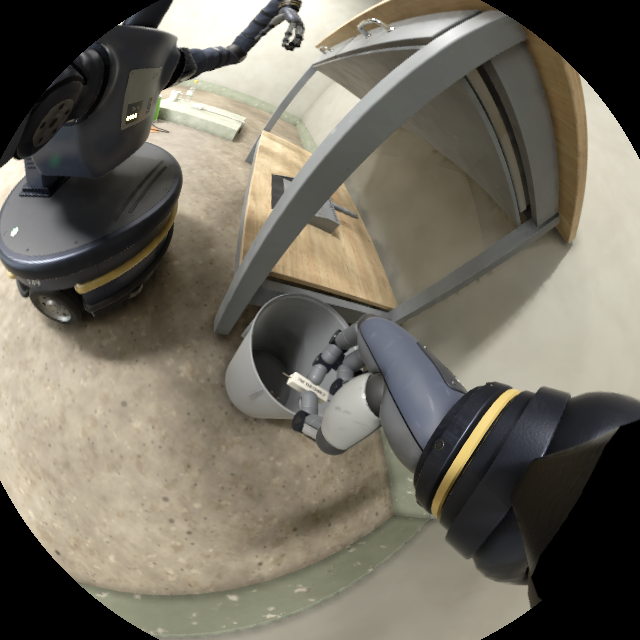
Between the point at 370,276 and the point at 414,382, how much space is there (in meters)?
0.647

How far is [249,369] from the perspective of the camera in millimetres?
322

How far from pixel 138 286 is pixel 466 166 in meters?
0.971

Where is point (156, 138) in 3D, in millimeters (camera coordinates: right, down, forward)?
(-958, -1064, 672)

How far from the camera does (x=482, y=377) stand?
0.495m

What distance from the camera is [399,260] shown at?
0.810m

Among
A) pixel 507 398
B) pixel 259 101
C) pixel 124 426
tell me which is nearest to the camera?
pixel 507 398

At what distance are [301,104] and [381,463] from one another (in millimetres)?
4149

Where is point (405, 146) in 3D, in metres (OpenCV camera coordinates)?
(0.446, -0.906, 0.807)

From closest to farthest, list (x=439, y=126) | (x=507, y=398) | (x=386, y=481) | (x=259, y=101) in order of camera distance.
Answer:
(x=507, y=398)
(x=439, y=126)
(x=386, y=481)
(x=259, y=101)

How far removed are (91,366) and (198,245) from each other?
0.506 m

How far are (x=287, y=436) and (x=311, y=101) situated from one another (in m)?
3.990

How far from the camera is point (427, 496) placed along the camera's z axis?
4.7 cm

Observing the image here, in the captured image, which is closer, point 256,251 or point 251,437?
point 256,251

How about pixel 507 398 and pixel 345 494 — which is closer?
pixel 507 398

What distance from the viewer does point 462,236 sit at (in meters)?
0.593

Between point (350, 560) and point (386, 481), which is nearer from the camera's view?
point (350, 560)

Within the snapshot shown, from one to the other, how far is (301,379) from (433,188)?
0.922 meters

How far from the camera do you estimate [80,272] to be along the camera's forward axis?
0.202 meters

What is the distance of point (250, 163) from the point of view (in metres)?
1.065

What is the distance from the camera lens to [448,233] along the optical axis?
638 millimetres

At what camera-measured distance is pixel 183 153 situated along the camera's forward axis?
0.756 m

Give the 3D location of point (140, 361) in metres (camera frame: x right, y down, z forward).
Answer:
(-0.429, 0.099, 0.384)
